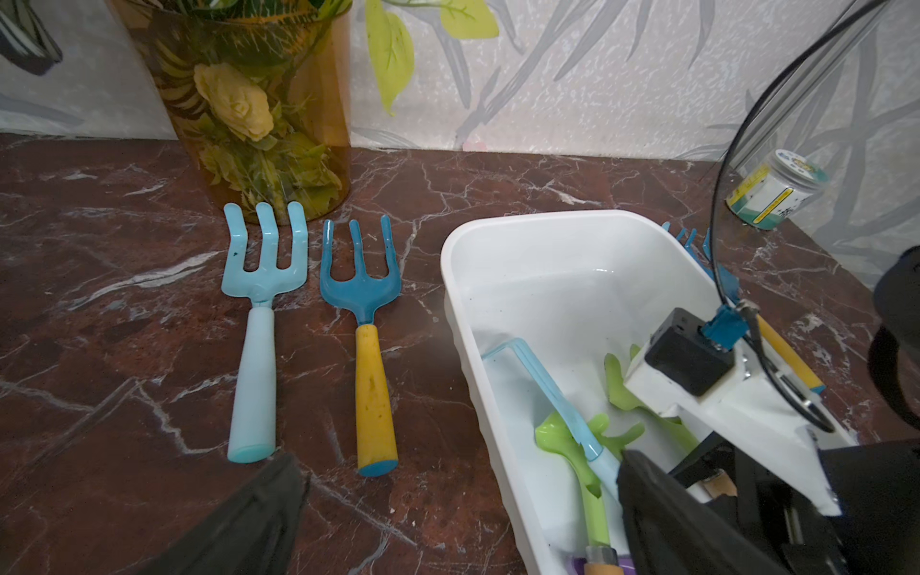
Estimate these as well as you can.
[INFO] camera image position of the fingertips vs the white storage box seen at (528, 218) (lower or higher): Lower
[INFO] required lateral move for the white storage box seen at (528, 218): Right
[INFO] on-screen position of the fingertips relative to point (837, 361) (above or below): Below
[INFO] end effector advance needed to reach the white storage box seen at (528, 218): 22.7 centimetres
